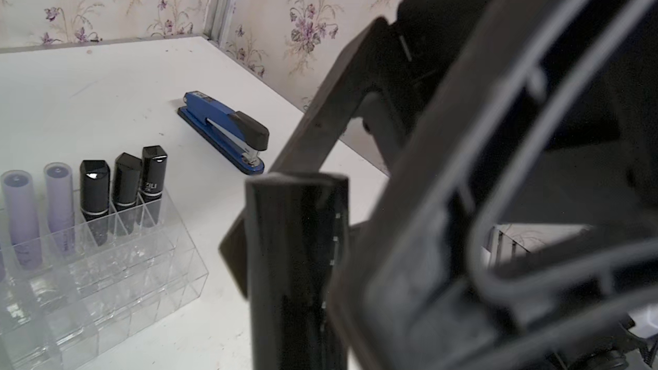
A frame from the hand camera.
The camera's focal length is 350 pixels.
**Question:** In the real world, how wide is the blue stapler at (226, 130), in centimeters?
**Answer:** 6.4

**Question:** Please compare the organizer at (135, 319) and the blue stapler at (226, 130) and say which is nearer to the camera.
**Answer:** organizer

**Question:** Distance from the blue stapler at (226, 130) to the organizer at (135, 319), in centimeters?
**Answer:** 27.8

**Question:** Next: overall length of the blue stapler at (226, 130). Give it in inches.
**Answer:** 5.5

